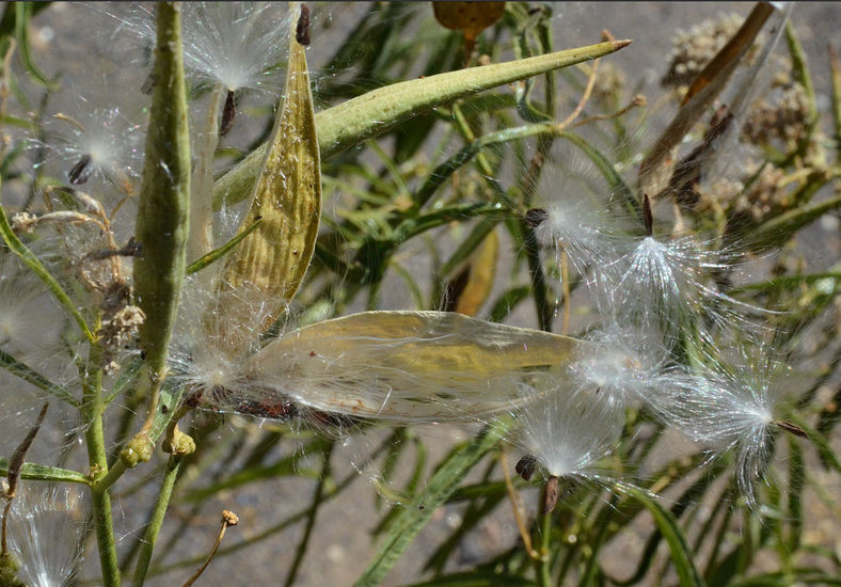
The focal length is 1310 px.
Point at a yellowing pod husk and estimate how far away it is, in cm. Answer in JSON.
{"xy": [278, 210], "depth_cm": 20.5}
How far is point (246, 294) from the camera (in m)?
0.210
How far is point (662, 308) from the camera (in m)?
0.255
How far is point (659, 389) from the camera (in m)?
0.242
